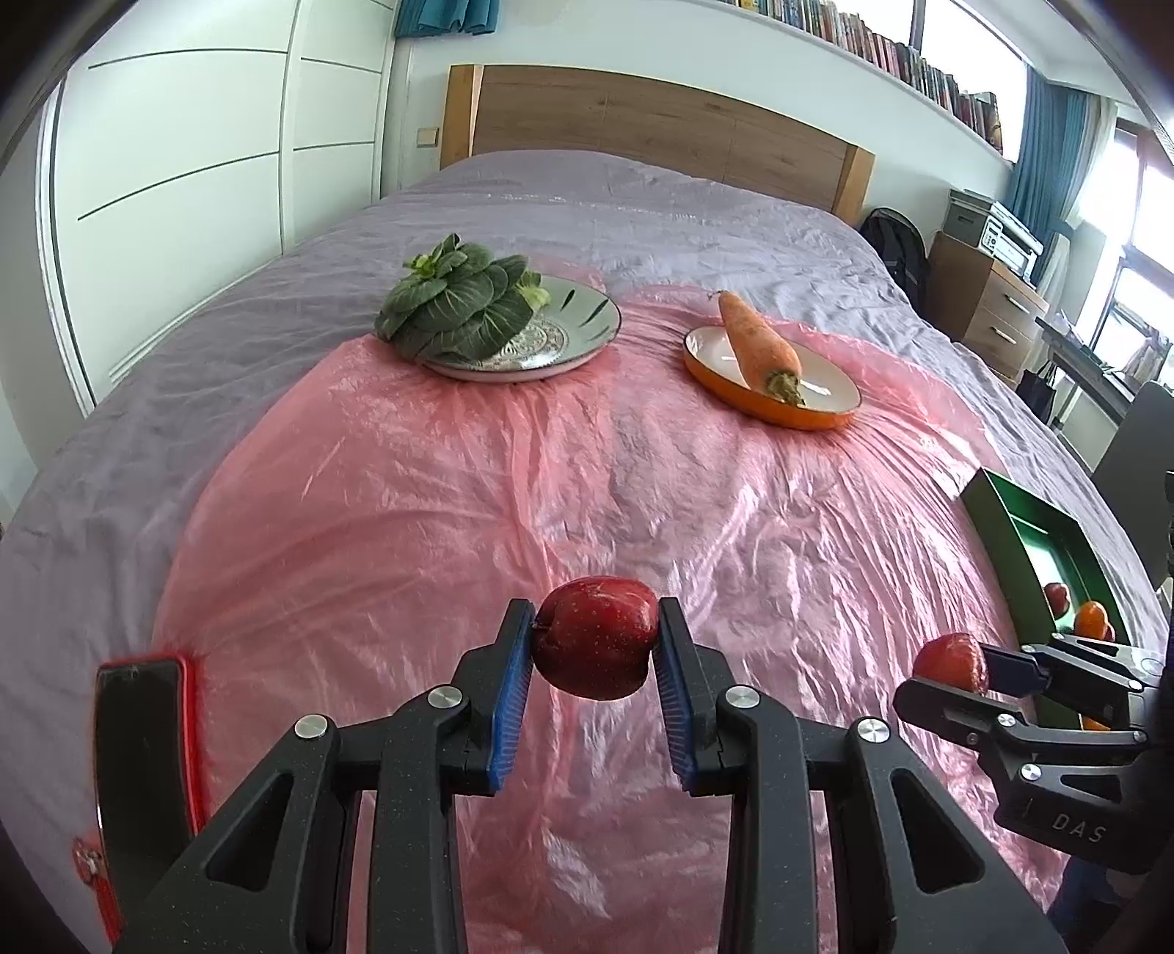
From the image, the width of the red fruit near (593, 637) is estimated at 1.2 inches.
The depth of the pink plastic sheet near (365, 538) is 7.0 inches.
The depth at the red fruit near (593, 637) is 4.0 inches.
